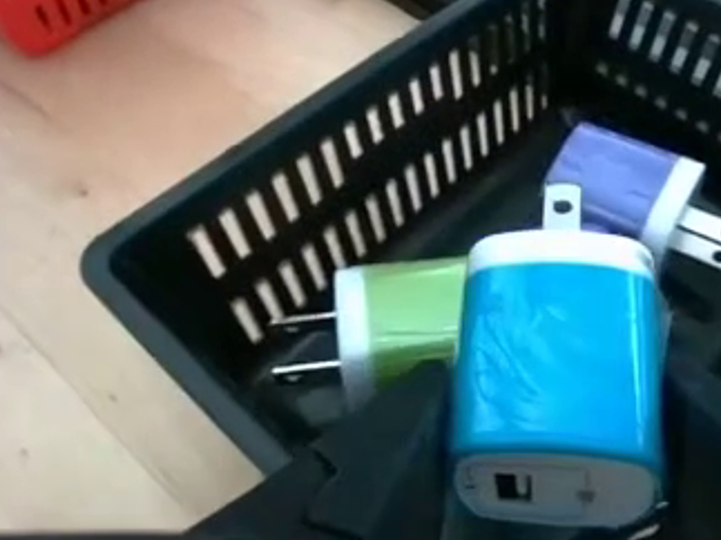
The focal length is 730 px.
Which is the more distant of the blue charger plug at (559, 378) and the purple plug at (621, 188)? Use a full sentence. Of the blue charger plug at (559, 378) and the purple plug at (621, 188), the more distant from the viewpoint is the purple plug.
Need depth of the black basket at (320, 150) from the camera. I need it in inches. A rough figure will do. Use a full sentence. The camera is separated from the black basket at (320, 150) by 6 in.
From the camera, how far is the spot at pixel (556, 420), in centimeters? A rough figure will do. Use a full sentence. Measured from the camera, the spot at pixel (556, 420) is 8 cm away.
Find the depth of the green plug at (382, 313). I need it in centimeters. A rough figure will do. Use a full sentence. From the lens, the green plug at (382, 313) is about 15 cm away.
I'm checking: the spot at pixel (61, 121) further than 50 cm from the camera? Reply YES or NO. NO.
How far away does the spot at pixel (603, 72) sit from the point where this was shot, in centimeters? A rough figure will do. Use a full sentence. From the lens, the spot at pixel (603, 72) is about 20 cm away.
